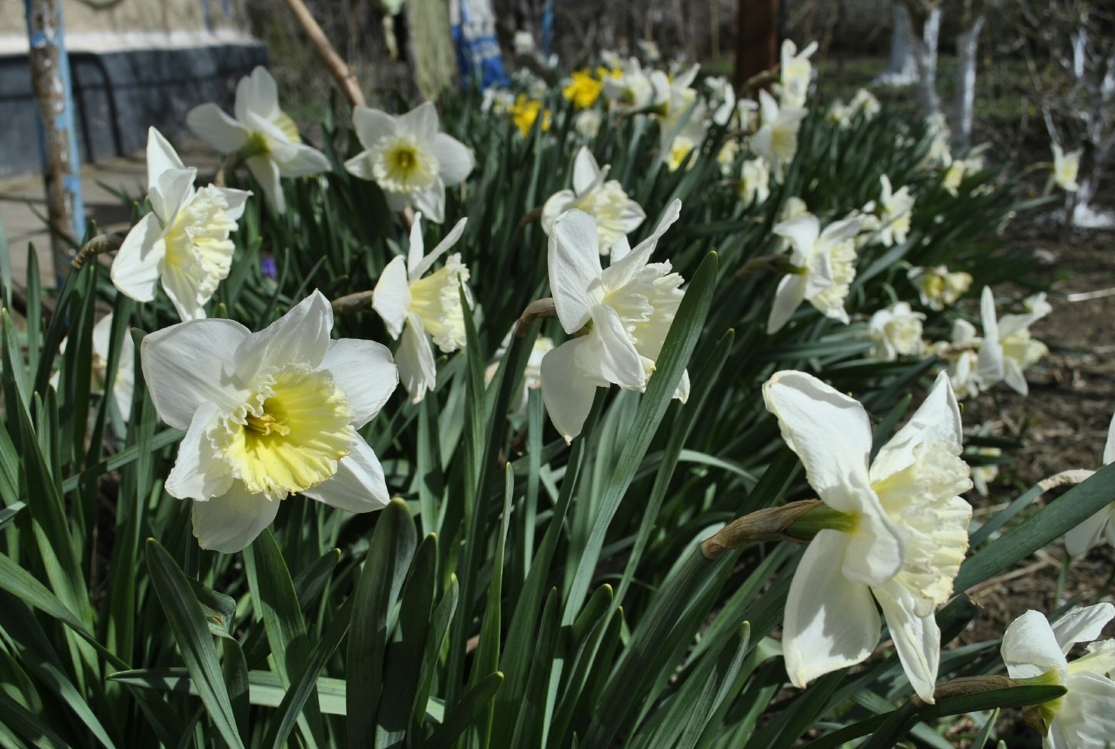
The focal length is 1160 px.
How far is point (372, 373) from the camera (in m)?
0.387
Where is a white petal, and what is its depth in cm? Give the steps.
Pixel: (826, 614)
Edges: (823, 674), (831, 531)
Apparent span = sqrt((831 - 823)^2 + (674 - 531)^2) = 143 px
Real span ≈ 4.2 cm
Distance from the camera = focal length * real span / apparent span = 1160 * 4.2 / 143 = 34.1 cm
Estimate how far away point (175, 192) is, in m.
0.476
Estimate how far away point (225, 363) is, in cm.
36.1
